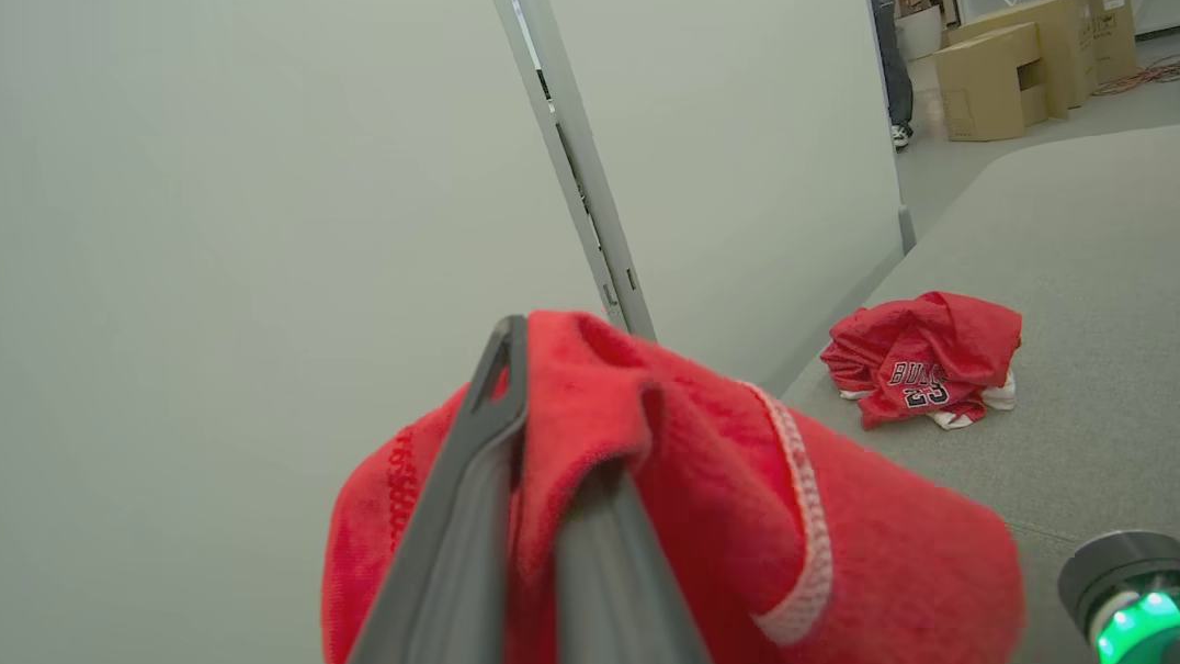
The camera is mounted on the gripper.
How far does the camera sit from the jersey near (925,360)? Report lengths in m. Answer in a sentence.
The jersey near (925,360) is at a depth of 0.520 m.

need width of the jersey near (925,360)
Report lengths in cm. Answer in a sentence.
Width-wise, the jersey near (925,360) comes in at 11.8 cm.

